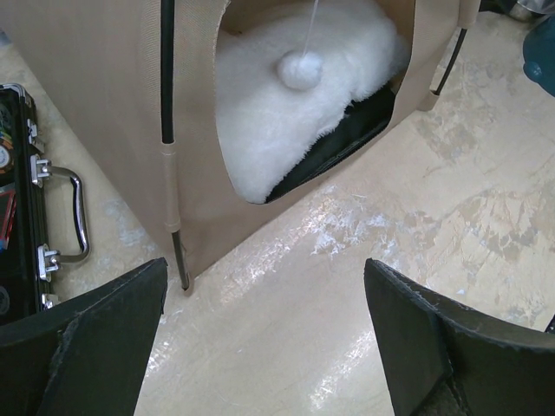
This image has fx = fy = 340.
Q: how far between the thin black pole at pixel 168,48 and the white pompom at pixel 299,71
Give it in inches.
A: 6.5 inches
Q: In terms of depth, which comes first from the camera: the white pompom or the thin black pole at pixel 168,48?
A: the thin black pole
Q: Could a parallel gripper set to 0.65 inches close around the white pompom? Write 1 for yes and 0 for no.
A: 0
